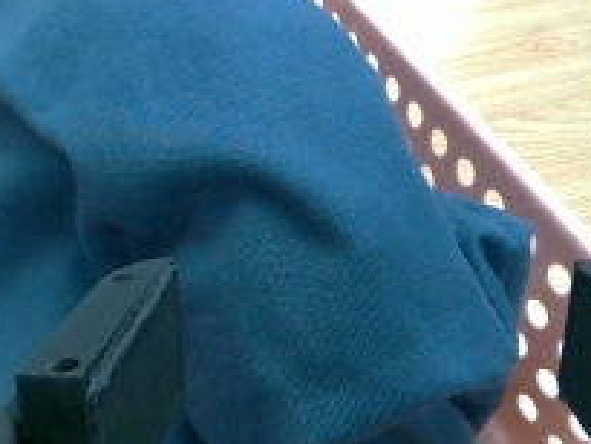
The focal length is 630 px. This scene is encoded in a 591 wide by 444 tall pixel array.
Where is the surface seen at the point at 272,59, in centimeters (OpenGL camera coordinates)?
(-0.5, 3.5, -14.0)

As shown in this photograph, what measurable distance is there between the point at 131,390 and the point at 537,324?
0.136 meters

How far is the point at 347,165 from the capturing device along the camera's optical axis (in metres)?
0.127

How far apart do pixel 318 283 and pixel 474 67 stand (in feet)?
0.913

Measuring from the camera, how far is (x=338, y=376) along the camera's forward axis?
4.60 inches

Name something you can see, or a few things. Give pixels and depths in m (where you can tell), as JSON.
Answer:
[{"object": "basket wall", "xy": [557, 335]}, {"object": "cloth", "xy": [243, 206], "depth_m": 0.128}]

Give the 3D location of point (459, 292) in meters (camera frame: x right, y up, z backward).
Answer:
(0.034, -0.015, -0.127)

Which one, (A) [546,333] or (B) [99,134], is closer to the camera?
(B) [99,134]

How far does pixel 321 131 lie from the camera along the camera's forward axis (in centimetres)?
13.0

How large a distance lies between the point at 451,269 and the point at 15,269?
0.125 metres

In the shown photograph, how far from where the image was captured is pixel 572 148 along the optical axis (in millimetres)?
315

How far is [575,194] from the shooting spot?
0.292m

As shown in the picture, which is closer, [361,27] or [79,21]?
[79,21]

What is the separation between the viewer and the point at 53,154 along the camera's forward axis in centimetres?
15.9

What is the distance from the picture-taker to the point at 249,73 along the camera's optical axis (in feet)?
0.450

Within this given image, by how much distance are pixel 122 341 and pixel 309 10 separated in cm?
10.5

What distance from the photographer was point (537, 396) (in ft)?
0.601

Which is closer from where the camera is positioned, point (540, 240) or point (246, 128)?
point (246, 128)
